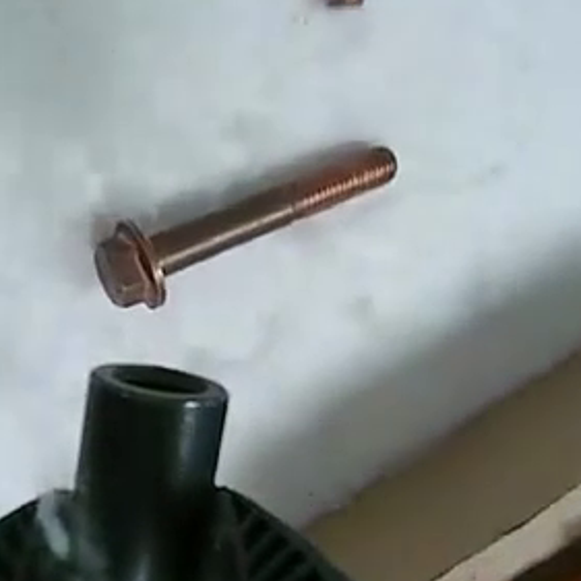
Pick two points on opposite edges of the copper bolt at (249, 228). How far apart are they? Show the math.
Actual size: about 8.1 cm
Edges: (98, 277), (383, 185)
Apparent size = sqrt((383 - 98)^2 + (277 - 185)^2) = 299 px
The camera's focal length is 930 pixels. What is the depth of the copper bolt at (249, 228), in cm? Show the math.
Depth = focal length * actual size / apparent size = 930 * 8.1 / 299 = 25.2 cm
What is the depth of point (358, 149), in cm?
24.9
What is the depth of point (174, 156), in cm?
23.4
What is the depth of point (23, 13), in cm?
22.0
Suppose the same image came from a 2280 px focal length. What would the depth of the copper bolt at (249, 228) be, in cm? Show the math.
Depth = focal length * actual size / apparent size = 2280 * 8.1 / 299 = 61.8 cm
